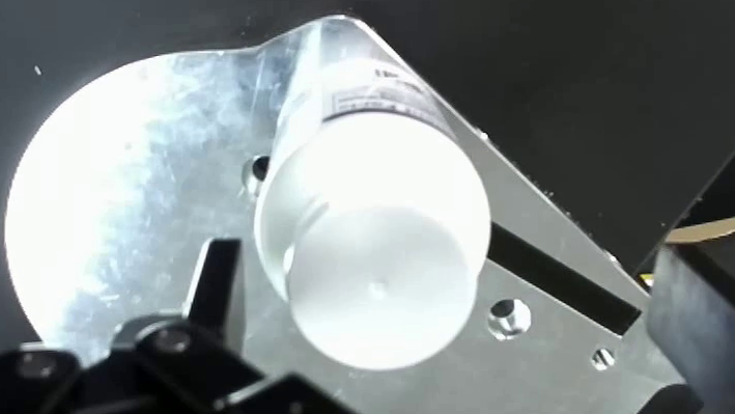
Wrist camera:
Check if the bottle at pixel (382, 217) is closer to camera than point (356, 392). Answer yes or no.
yes

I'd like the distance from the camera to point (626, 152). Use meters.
0.276 m

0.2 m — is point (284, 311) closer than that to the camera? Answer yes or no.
no

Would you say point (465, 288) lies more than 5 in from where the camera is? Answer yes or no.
yes

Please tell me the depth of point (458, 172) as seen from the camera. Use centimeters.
17.1 cm

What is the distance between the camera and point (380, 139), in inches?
6.7 in

